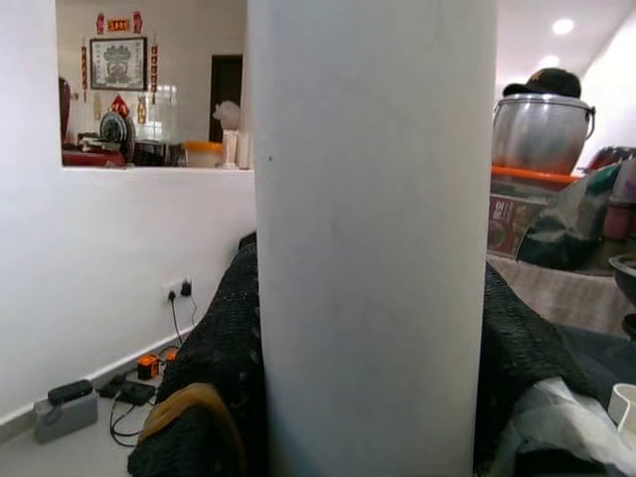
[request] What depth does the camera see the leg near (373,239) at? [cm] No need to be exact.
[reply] 5 cm
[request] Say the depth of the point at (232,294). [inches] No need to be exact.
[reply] 3 in
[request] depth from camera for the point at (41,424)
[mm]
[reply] 943 mm
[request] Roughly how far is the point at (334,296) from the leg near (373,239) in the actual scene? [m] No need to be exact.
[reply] 0.01 m
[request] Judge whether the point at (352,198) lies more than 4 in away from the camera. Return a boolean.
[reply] false
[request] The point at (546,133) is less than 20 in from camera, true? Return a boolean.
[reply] false
